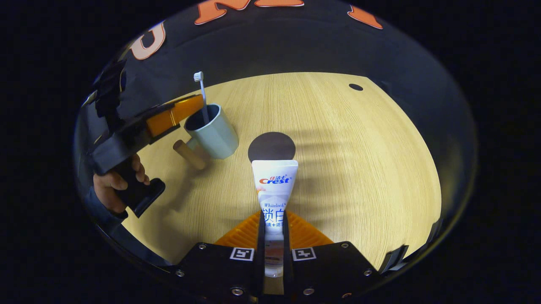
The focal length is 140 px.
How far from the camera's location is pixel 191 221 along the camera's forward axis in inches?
8.06

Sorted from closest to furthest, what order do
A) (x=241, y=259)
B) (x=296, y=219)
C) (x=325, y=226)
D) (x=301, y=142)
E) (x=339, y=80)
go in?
(x=241, y=259) < (x=296, y=219) < (x=325, y=226) < (x=301, y=142) < (x=339, y=80)

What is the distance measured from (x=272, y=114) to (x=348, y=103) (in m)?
0.206

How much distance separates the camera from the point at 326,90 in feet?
1.068

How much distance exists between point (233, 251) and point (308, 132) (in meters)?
0.253

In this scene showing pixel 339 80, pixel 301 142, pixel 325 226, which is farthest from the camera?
pixel 339 80

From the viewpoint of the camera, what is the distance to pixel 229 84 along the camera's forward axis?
1.495ft

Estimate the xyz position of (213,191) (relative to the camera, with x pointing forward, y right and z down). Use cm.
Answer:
(22.9, -9.6, 5.2)

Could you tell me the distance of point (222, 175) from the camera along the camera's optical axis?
243 mm

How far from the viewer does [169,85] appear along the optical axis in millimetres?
462

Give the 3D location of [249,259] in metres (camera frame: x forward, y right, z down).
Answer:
(0.062, -0.011, 0.061)

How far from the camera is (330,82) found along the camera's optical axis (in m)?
0.352

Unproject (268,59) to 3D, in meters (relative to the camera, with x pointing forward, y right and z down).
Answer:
(0.375, 0.001, -0.444)

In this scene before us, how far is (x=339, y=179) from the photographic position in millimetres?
201

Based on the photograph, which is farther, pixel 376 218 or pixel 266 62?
pixel 266 62

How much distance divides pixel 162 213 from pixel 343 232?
348 mm

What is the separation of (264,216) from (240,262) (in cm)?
7.2

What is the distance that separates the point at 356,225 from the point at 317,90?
1.282ft

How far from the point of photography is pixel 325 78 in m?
0.370

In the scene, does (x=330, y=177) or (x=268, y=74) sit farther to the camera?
(x=268, y=74)

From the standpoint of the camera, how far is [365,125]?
0.244 meters

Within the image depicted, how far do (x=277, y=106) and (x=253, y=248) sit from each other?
33.3cm

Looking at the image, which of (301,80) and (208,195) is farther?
(301,80)
